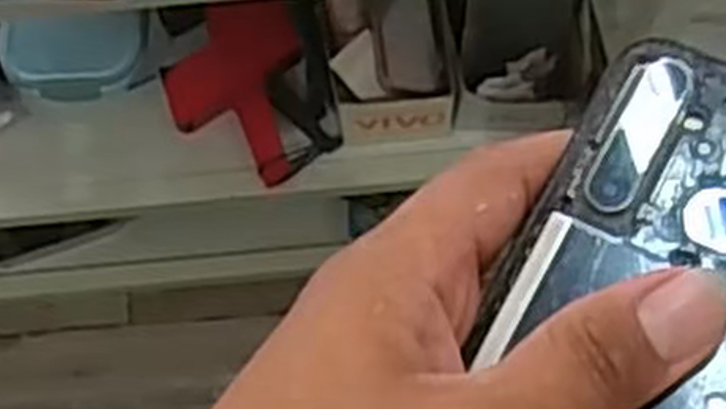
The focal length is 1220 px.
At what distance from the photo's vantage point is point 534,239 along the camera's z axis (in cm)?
27.4

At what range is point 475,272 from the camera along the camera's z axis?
0.873 feet

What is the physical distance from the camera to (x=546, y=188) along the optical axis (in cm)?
27.8

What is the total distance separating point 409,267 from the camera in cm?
25.2

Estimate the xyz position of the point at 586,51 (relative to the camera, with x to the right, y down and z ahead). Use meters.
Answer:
(0.181, -0.125, 0.997)

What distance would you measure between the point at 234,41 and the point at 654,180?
803 millimetres

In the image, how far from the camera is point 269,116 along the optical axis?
1.055 m

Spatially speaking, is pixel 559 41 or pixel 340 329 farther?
pixel 559 41

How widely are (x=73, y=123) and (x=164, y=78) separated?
90mm

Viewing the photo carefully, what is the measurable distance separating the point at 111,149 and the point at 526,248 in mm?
832

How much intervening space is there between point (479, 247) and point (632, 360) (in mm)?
42

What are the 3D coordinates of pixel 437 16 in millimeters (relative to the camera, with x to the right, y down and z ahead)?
(63, -159, 1025)

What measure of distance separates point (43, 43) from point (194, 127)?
15.0 cm

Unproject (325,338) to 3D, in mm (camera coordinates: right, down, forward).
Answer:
(-7, 26, 236)

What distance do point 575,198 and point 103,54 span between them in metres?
0.826

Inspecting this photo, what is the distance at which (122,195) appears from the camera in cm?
106.2

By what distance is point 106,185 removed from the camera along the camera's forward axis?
3.464 ft

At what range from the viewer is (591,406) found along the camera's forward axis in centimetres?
23.7

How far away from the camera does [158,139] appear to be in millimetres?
1069
